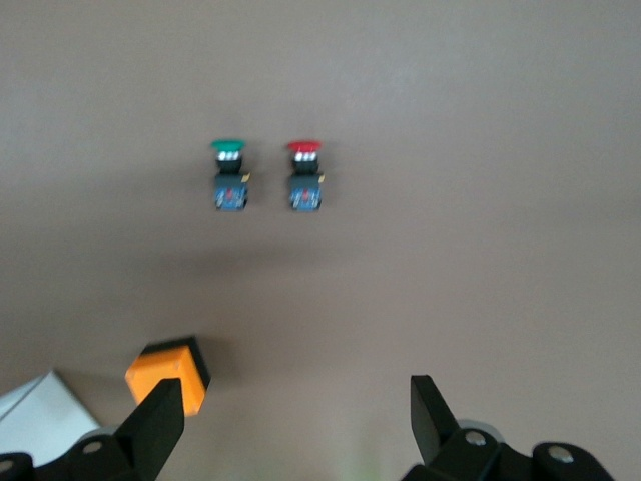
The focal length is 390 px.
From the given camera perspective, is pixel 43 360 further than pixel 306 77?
Yes

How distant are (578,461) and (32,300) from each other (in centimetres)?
61.4

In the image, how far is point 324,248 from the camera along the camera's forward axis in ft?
1.63

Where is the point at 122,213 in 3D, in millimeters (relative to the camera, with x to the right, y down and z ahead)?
(-248, -35, 478)

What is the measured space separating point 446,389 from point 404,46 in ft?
1.52

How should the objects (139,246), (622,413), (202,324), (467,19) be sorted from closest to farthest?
(467,19) → (139,246) → (202,324) → (622,413)

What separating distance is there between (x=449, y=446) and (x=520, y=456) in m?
0.02

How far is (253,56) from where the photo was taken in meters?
0.43

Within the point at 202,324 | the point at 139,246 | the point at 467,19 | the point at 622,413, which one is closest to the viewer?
the point at 467,19

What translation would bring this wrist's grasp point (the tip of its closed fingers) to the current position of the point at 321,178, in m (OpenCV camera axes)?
(0.009, -0.133, 0.285)

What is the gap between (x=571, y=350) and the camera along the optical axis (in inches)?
21.60

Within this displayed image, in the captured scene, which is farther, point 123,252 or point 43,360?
point 43,360

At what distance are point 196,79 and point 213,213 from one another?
15.5cm

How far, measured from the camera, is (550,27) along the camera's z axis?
0.42 meters

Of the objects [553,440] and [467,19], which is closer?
[467,19]

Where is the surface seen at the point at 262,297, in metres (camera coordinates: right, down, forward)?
(-0.079, 0.073, 0.516)

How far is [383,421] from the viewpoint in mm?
581

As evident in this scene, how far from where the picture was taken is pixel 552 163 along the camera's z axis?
0.47m

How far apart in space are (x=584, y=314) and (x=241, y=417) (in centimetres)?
51.1

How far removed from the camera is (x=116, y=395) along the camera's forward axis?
558mm

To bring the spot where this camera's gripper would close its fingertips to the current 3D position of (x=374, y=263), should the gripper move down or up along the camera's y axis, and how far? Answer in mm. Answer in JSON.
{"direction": "up", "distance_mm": 33}

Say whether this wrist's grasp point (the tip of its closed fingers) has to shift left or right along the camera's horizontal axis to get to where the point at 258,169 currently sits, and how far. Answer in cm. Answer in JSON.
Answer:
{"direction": "left", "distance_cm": 6.6}

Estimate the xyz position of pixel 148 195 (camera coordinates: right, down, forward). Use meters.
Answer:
(-0.213, -0.057, 0.473)

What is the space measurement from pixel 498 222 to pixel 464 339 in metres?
0.17

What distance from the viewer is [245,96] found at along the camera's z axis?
440 millimetres

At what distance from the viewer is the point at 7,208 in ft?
1.55

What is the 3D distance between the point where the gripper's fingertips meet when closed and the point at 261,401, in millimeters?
446
